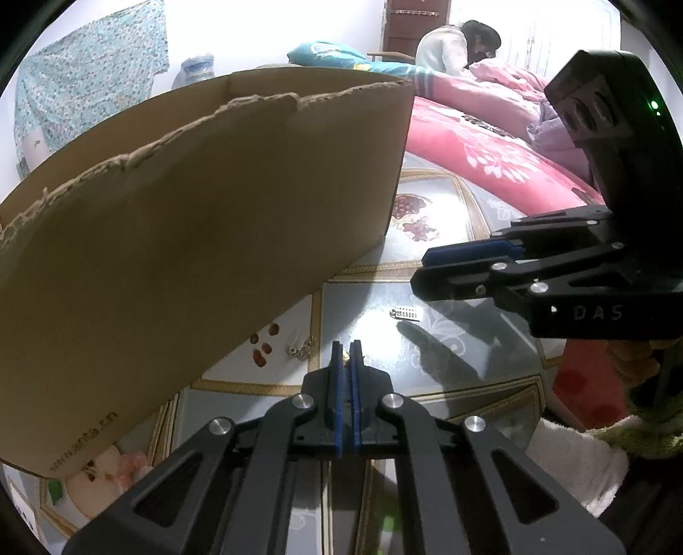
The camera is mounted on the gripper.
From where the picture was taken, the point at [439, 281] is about 12.6 cm away.
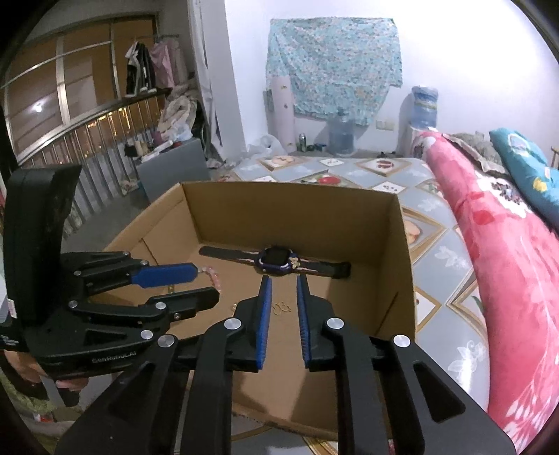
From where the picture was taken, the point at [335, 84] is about 164.6 cm away.
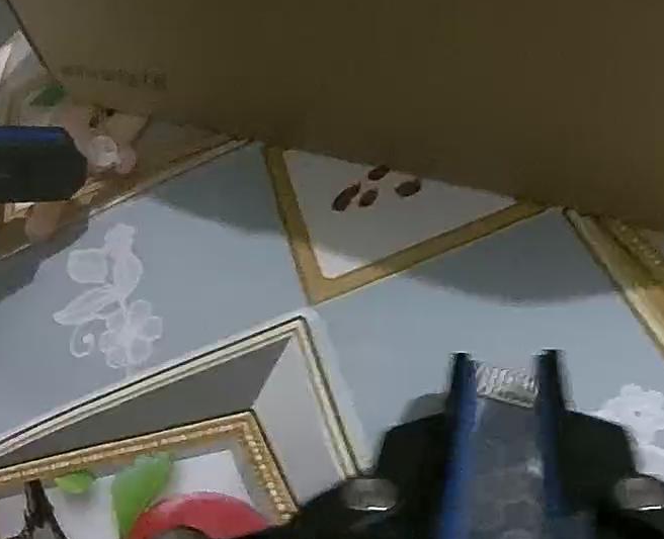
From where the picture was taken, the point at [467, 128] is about 14.7 cm away.
